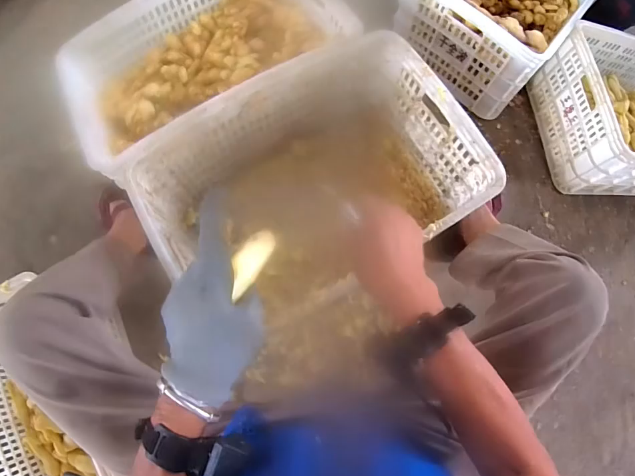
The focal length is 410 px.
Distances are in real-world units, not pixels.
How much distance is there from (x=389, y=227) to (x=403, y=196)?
0.550m

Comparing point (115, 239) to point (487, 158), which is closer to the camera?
point (487, 158)

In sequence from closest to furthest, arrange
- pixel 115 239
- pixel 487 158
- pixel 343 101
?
pixel 487 158
pixel 115 239
pixel 343 101

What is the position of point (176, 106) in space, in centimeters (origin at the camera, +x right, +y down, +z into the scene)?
(-28.2, -27.1, 77.1)

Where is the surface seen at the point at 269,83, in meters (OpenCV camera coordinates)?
(-0.078, -0.251, 0.630)

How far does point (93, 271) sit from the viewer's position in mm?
576

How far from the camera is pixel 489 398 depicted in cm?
33.2

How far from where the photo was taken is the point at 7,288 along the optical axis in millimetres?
536

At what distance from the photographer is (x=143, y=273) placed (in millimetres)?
644

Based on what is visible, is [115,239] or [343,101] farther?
[343,101]

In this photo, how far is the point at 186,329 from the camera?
1.018ft

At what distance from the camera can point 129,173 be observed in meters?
0.574

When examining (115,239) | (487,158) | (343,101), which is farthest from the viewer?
(343,101)

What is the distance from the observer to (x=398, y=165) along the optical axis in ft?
2.919

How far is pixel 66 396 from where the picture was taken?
1.282 ft

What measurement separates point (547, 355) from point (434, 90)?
0.466 m

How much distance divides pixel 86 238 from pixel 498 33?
988 millimetres

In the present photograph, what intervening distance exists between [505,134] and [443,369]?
2.591 ft

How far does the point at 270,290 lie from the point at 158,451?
54.9 cm

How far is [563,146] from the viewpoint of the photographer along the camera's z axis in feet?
2.820

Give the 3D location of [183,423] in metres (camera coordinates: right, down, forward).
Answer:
(-0.112, 0.150, 0.301)

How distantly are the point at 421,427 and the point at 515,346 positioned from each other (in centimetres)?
13.8
